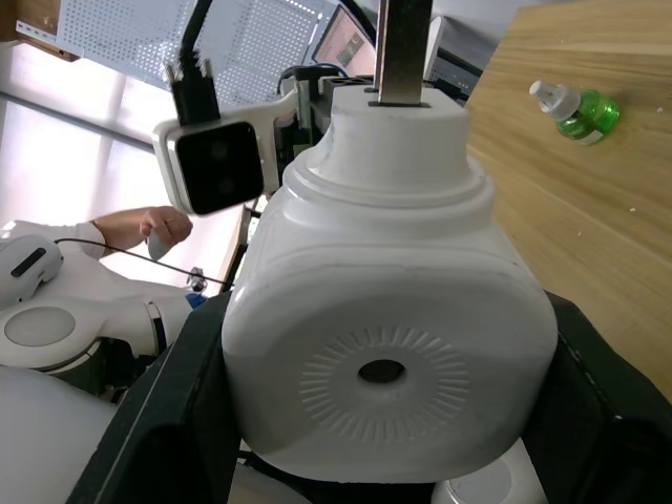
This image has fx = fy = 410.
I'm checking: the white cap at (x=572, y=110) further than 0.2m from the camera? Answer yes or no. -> yes
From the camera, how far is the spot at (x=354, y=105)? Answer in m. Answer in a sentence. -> I'd say 0.066m.
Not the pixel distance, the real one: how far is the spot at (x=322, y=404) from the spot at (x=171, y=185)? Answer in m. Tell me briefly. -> 0.158m
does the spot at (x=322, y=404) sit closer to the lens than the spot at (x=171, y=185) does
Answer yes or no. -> yes
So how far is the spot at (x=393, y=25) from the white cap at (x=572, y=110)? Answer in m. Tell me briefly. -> roughly 0.386m
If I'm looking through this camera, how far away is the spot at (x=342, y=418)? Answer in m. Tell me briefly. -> Close to 0.076m.
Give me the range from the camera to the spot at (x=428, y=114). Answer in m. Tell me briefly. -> Estimated at 0.062m.
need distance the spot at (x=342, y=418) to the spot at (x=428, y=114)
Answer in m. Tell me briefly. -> 0.055m
